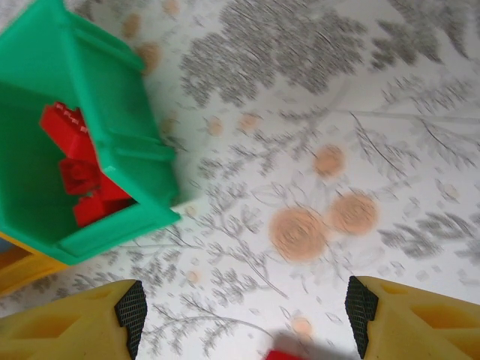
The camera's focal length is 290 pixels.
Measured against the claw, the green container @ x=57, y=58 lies left.
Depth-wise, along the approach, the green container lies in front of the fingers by 20.1 cm.
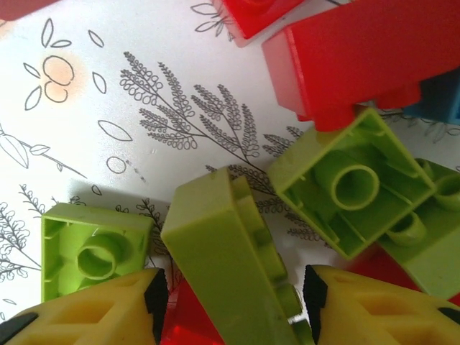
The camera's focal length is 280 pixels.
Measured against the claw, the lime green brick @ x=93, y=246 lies left.
